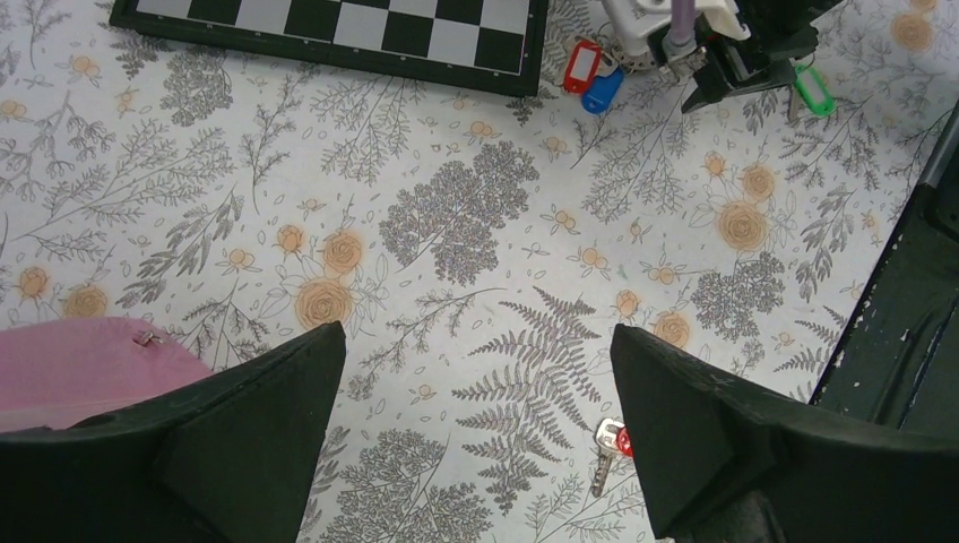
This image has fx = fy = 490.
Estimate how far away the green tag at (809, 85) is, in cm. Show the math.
Actual size ≈ 4.9 cm
Endpoints: (798, 66), (827, 115)
Size in the image = √((827 - 798)² + (115 - 66)²) = 57 px
Distance from the camera = focal length · actual size / size in the image = 490 · 4.9 / 57 = 42.1 cm
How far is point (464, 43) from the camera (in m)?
0.370
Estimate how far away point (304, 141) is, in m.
0.366
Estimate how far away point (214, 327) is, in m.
0.334
